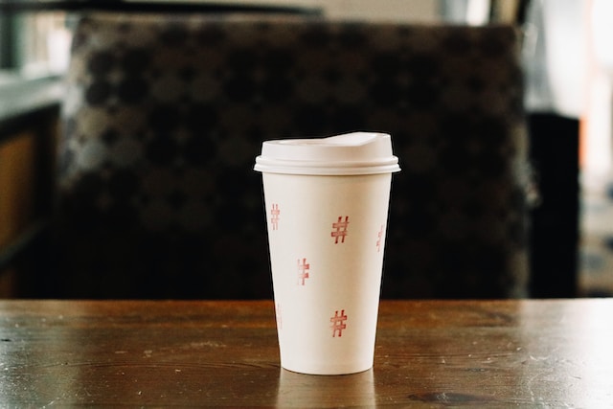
the white paper cup at column 328, row 245 width across: 7.2 cm
the white paper cup at column 328, row 245 estimated length: 15.1 cm
the white plastic lid real-world length: 8.8 cm
camera depth of the white plastic lid: 79.4 cm
